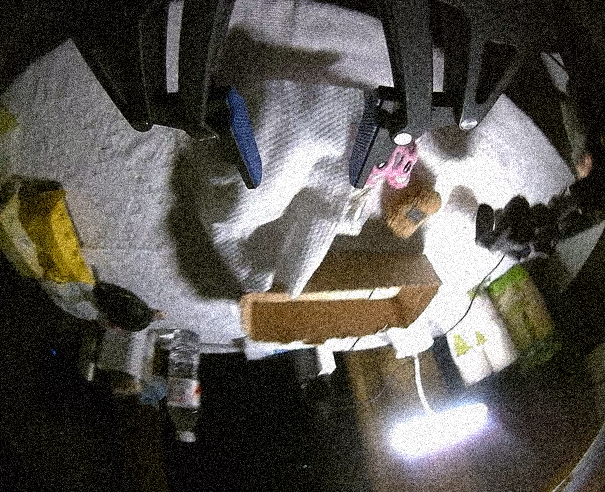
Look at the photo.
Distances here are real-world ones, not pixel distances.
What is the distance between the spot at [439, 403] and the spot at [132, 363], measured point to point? about 29.1 in
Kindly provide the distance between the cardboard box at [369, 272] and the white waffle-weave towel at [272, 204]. about 5.8 in
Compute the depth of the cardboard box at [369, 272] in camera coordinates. about 10.5 in
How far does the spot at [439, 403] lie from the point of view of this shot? about 17.9 in
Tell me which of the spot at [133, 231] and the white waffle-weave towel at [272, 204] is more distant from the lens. the spot at [133, 231]
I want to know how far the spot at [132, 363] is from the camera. about 11.7 in
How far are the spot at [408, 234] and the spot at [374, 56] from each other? about 7.7 in
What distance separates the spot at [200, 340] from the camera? about 17.1 in
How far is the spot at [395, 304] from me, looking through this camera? about 14.9 in
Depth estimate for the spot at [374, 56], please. about 5.6 in
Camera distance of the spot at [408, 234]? about 10.1 in
